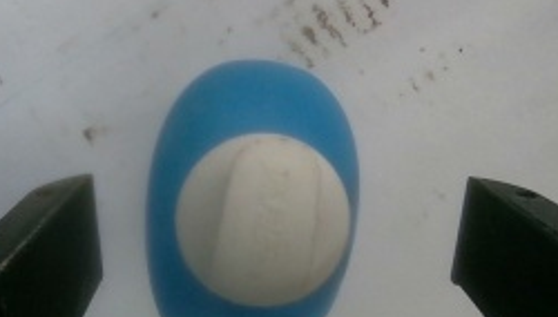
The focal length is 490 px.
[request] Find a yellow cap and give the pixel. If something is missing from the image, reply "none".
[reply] none
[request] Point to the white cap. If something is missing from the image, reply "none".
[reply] column 264, row 219
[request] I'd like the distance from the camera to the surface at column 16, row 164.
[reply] 260 mm
